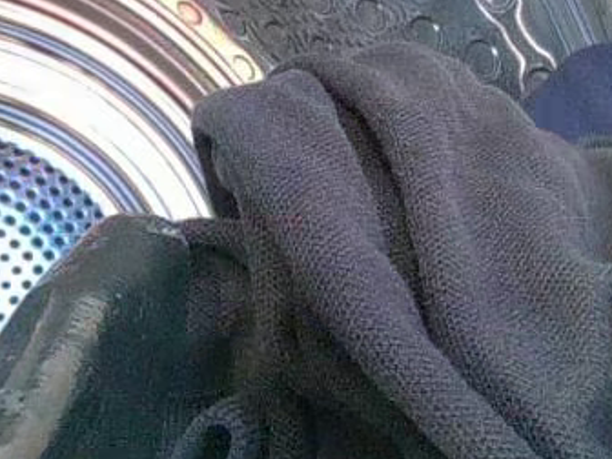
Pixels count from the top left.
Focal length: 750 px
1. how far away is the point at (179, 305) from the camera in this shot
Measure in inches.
3.8 in
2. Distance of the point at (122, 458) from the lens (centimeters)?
8.0 cm
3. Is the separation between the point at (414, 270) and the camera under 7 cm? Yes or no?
No
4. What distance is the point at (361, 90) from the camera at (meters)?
0.095 m
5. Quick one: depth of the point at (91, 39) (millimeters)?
543 mm
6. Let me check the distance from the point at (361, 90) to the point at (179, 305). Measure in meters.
0.036 m
